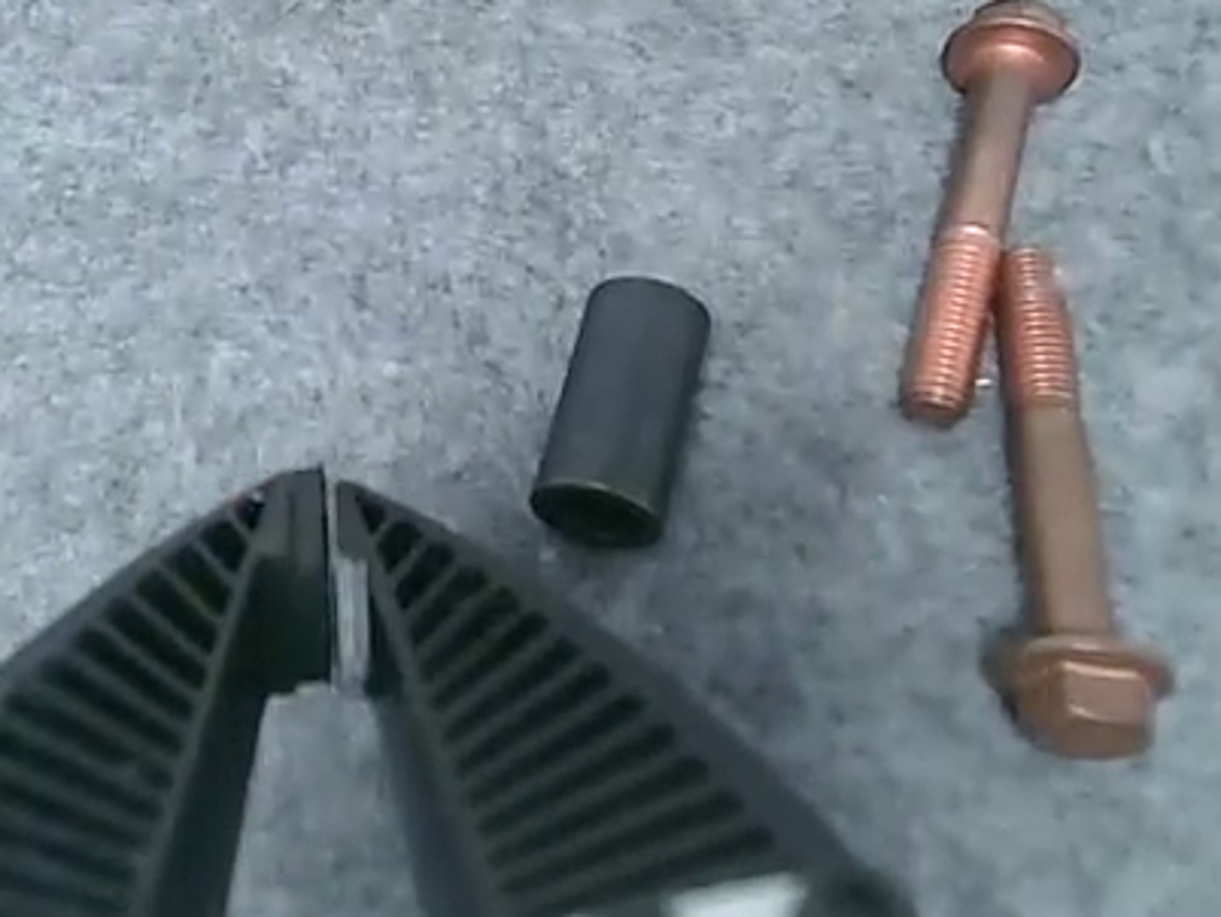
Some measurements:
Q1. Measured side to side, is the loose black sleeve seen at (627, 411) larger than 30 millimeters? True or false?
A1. false

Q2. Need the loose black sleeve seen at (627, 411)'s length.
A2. 38 millimeters

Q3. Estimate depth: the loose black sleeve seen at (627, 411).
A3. 181 millimeters

